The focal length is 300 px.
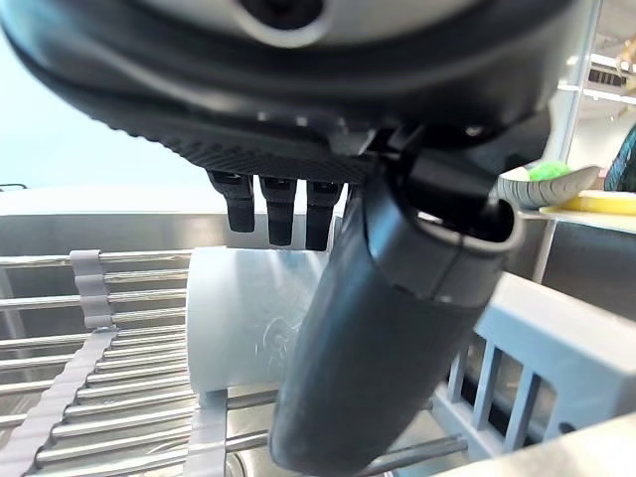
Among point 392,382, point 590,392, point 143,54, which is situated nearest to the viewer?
point 143,54

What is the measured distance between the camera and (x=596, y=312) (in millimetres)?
120

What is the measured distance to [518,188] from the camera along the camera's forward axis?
1.711 feet

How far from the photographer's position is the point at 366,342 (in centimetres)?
5.8

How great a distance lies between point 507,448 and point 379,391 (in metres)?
0.11

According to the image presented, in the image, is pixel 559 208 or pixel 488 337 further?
pixel 559 208

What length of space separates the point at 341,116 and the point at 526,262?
47.7 cm

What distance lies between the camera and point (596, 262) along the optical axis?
0.38 metres

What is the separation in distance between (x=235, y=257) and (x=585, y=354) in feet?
0.48

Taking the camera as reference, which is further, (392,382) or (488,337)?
(488,337)

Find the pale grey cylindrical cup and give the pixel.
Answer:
(249,319)

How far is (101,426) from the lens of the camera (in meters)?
0.15

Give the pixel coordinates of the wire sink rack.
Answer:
[108, 368]

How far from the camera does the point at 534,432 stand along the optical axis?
11.2cm

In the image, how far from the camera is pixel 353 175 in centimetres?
7.7

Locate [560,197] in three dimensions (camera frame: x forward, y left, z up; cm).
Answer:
(51.9, -39.6, 9.1)

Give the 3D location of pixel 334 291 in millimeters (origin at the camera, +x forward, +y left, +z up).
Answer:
(60, -1, -8)

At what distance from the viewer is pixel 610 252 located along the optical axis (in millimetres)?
368

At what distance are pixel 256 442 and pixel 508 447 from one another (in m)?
0.11
